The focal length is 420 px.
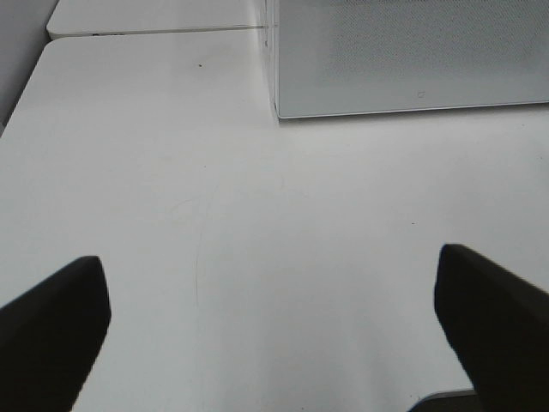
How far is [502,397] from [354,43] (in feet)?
1.402

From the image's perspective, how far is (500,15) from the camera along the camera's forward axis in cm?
45.8

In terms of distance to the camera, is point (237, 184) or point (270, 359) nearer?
point (270, 359)

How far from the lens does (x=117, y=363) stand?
1.174ft

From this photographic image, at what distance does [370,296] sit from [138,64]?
489 millimetres

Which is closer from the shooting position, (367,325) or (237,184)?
(367,325)

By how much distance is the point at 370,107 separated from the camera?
0.537 m

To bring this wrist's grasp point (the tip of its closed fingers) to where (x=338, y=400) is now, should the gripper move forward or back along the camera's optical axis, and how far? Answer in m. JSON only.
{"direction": "forward", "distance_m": 0.215}

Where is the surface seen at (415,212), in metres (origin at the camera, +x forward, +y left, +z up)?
(0.455, -0.153, -0.027)

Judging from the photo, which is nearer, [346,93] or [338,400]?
[338,400]

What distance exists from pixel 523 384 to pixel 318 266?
1.085 feet

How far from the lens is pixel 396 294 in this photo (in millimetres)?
393

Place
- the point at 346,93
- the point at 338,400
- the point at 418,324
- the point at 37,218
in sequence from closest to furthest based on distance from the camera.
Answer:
the point at 338,400
the point at 418,324
the point at 37,218
the point at 346,93

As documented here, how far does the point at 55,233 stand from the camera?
448mm

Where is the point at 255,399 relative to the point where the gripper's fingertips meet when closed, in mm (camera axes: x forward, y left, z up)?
(216, 14, -136)

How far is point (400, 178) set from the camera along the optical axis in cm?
48.7

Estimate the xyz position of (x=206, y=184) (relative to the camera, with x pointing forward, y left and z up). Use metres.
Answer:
(0.488, 0.077, 0.003)

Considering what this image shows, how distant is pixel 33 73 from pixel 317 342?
1.888 feet

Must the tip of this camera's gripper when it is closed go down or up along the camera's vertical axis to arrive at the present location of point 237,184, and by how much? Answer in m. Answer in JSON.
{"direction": "up", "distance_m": 0.034}

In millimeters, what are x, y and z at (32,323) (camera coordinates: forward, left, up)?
(86, 49, -27)

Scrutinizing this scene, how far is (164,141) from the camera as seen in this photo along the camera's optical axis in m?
0.539

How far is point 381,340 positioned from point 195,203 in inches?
9.31

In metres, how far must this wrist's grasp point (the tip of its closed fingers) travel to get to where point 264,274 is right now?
0.294

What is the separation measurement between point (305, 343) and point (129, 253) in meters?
0.197

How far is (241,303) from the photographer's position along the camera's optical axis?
1.282 ft

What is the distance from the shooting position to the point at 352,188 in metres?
0.479

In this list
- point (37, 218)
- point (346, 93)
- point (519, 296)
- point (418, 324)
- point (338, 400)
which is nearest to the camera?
point (519, 296)
